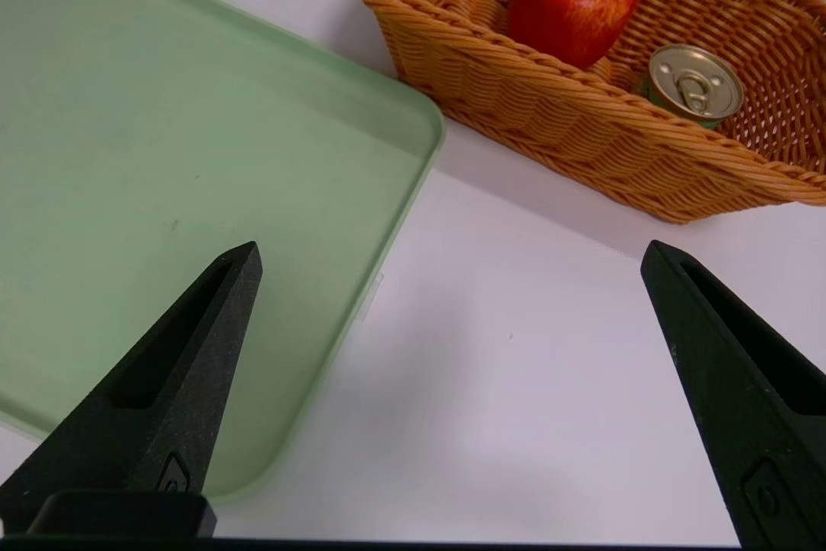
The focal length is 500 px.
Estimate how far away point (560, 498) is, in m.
0.239
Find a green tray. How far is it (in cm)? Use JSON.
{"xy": [146, 135], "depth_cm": 28.5}
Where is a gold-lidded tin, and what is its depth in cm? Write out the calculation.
Pixel: (694, 83)
Edge pixels: (649, 62), (741, 106)
Apparent size = √((741 - 649)² + (106 - 62)²) = 102 px
True size ≈ 6.6 cm
Depth = focal length · true size / apparent size = 500 · 6.6 / 102 = 32.4 cm
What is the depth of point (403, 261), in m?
0.282
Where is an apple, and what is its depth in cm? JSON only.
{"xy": [571, 29], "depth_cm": 31.2}
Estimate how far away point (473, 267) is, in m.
0.289
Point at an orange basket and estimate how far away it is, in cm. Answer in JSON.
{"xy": [683, 171], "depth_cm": 27.3}
